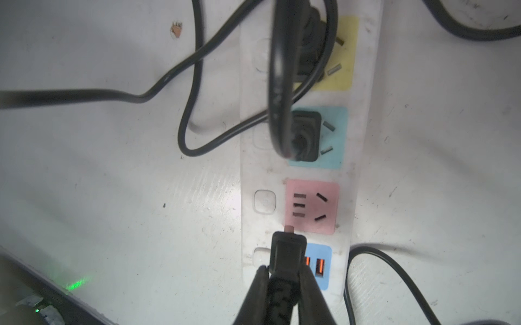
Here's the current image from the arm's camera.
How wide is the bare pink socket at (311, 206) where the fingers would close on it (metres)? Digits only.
0.034
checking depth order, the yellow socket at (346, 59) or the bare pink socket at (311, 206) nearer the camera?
yellow socket
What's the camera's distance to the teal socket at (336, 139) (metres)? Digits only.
0.111
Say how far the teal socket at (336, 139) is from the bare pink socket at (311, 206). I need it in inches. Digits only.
1.8
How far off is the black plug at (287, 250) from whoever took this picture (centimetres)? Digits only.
9.4
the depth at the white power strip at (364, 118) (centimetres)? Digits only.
10.6
